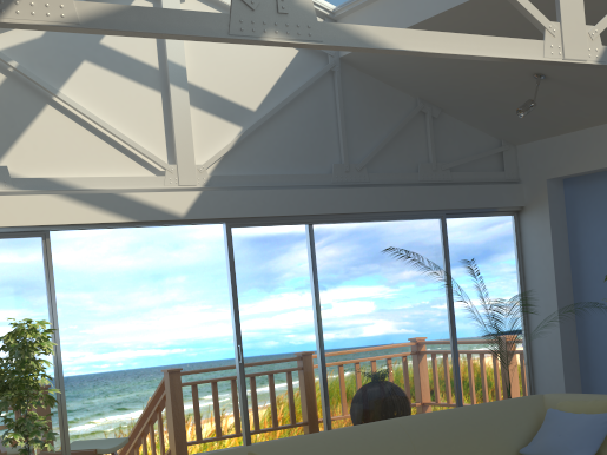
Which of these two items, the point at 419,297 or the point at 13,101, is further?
the point at 419,297

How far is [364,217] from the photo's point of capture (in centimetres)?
845

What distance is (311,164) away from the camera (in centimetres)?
831

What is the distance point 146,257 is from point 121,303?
0.69 m

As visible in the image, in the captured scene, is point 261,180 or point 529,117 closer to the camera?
point 261,180

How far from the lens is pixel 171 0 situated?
7.79 m

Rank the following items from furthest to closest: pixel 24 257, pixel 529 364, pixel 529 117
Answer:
pixel 529 364 > pixel 529 117 > pixel 24 257

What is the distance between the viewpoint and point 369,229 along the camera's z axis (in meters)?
8.49

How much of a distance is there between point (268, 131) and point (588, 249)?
2.96 metres

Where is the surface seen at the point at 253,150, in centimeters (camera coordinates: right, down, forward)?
(-37, -58, 807)

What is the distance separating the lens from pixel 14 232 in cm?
713

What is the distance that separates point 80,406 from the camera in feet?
45.4

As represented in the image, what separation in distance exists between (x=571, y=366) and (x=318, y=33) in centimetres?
604

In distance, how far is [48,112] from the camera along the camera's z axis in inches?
289

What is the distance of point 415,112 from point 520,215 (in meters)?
1.42

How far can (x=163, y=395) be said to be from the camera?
32.2ft

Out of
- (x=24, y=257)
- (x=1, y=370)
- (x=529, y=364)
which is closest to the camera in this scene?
(x=1, y=370)

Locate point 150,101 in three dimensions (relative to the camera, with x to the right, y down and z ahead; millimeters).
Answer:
(-1082, -888, 7698)

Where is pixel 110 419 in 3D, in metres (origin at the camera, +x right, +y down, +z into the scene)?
(-2.53, 2.53, 13.93)

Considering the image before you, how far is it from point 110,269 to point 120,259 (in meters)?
0.19

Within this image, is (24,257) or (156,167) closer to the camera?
(24,257)

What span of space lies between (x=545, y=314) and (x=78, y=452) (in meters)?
4.12

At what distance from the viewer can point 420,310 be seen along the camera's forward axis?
341 inches
